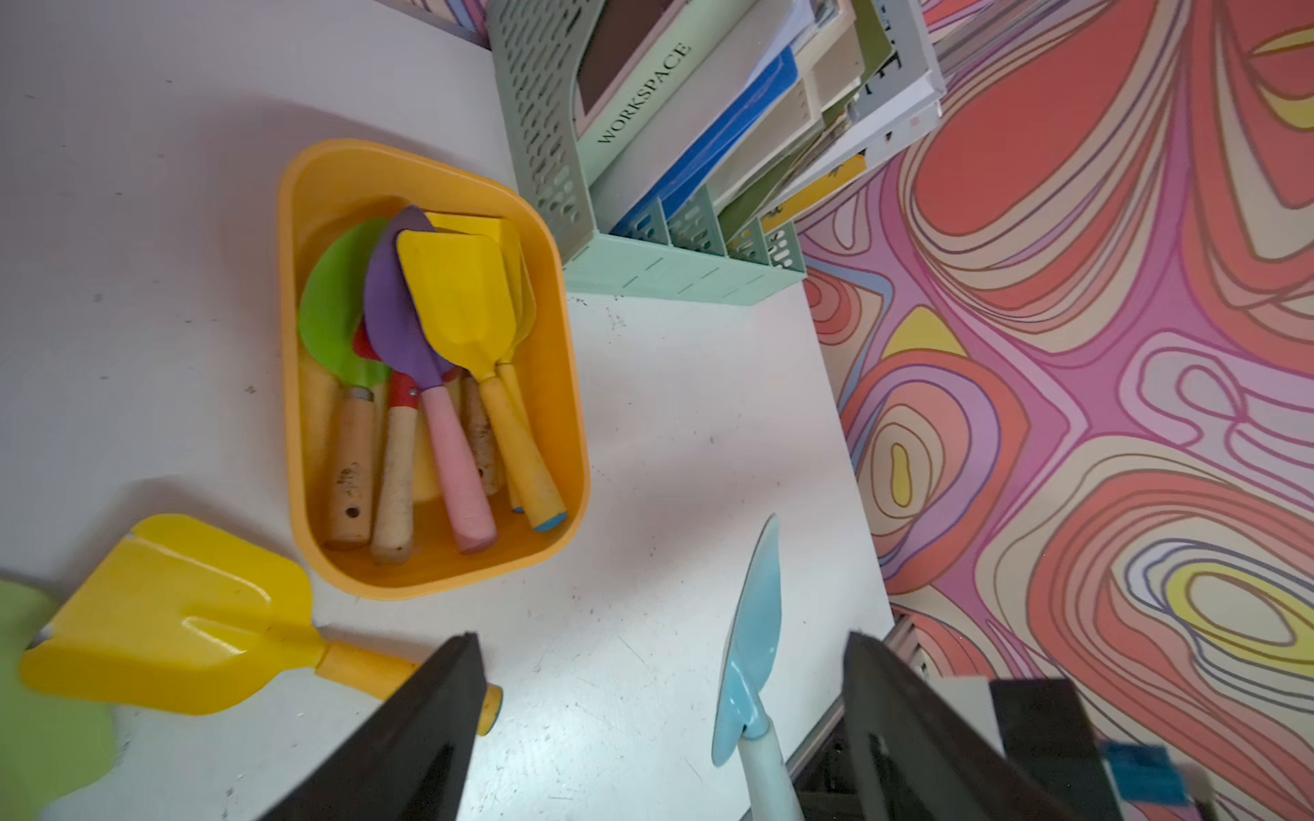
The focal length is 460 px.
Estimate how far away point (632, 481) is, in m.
0.43
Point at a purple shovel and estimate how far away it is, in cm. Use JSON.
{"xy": [394, 332], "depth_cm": 28.6}
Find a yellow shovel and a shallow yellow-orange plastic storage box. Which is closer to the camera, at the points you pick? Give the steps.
Yellow shovel: at (185, 622), depth: about 21.9 cm
Shallow yellow-orange plastic storage box: at (349, 180), depth: about 28.0 cm
Depths: 21.9 < 28.0
Answer: yellow shovel
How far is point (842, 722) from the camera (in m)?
0.54
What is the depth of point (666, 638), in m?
0.41
